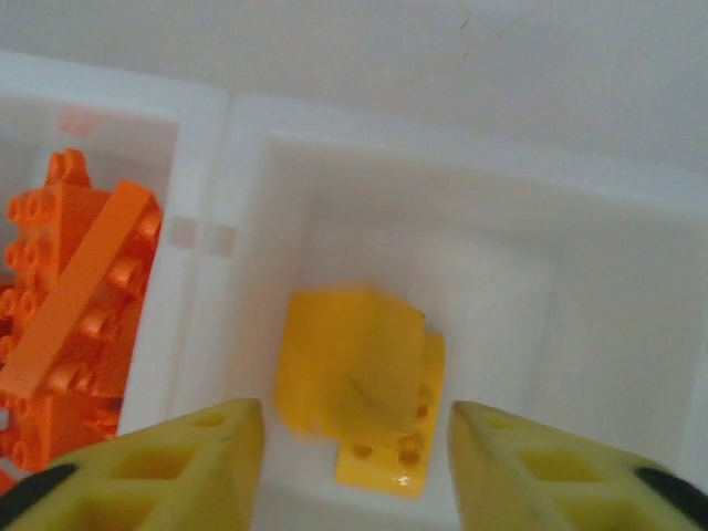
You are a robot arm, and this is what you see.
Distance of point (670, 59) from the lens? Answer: About 17.1 cm.
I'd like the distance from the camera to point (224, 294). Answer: About 9.9 cm from the camera.
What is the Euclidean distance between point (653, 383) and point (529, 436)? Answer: Roughly 5.7 cm in a straight line.
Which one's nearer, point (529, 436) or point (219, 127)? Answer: Pretty sure it's point (529, 436).
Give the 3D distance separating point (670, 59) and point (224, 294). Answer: 19.4 cm or so.
